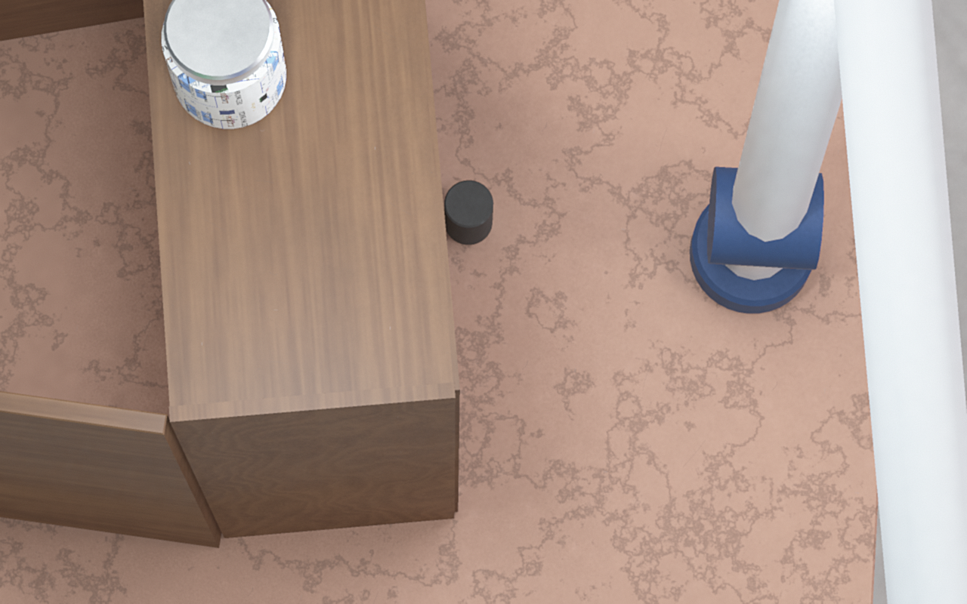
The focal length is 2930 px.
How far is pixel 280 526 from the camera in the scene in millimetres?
2376

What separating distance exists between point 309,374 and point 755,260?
20.44 inches

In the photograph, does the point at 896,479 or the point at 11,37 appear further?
the point at 11,37

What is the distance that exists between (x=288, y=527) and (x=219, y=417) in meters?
0.45

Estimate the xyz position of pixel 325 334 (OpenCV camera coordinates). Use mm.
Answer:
(-105, 22, 1956)

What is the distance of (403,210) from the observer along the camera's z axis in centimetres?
197.8

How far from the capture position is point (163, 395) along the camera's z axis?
7.990 ft

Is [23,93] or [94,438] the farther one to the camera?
[23,93]

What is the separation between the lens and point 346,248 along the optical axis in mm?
1971

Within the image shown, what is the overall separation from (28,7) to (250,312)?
586 mm

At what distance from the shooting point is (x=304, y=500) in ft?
7.45

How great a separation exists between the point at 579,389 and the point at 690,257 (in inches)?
5.74

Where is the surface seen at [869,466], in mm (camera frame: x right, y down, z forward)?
(319, 137, 2428)

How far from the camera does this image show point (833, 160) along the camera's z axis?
98.05 inches

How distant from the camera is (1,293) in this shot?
8.054 ft

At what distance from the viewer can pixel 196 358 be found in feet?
6.40

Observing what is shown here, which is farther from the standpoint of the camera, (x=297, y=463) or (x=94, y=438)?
(x=297, y=463)
